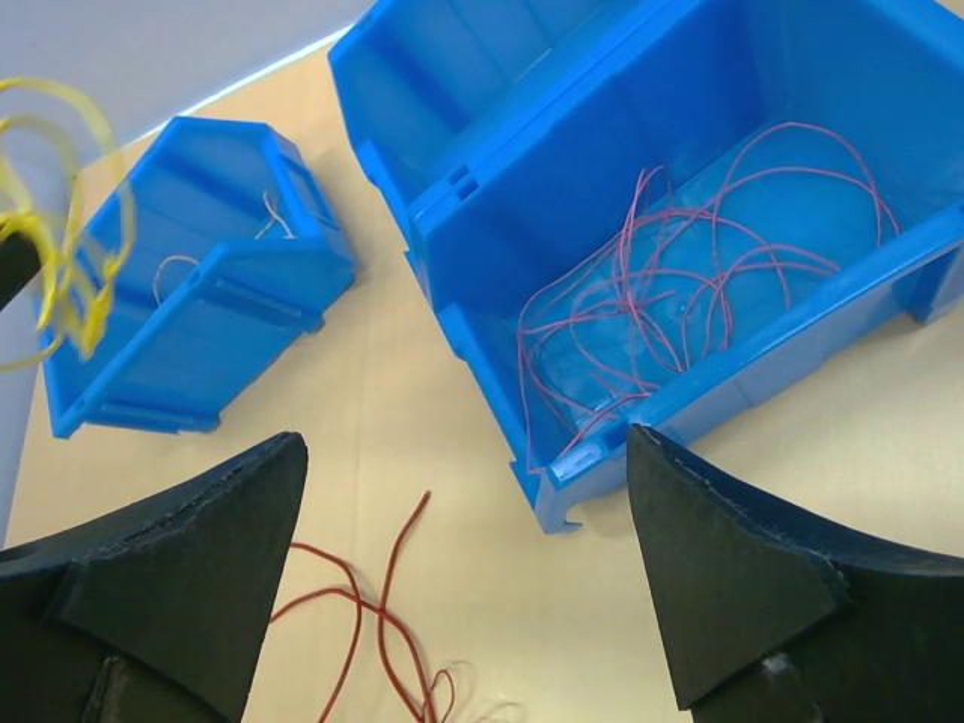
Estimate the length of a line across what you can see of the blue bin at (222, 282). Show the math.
True size ≈ 25.3 cm
Opposite edges: (150, 430), (281, 137)
Size in pixels = sqrt((281 - 150)^2 + (430 - 137)^2) = 321 px
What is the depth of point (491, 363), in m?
0.32
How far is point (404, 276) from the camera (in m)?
0.44
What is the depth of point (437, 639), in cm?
36.2
